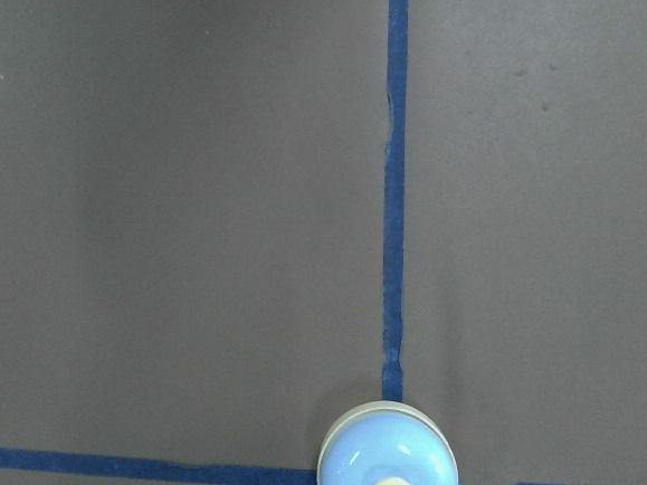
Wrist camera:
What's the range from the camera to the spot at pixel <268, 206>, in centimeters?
Roughly 26.4 centimeters from the viewpoint.
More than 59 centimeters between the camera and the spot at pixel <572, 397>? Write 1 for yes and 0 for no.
0
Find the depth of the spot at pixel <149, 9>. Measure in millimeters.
Depth: 280 millimeters.
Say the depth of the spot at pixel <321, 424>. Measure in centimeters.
It's 24.9 centimeters away.
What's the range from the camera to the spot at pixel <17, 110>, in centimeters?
Maybe 27.6 centimeters.
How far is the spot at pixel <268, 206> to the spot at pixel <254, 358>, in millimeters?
roughly 77 millimeters
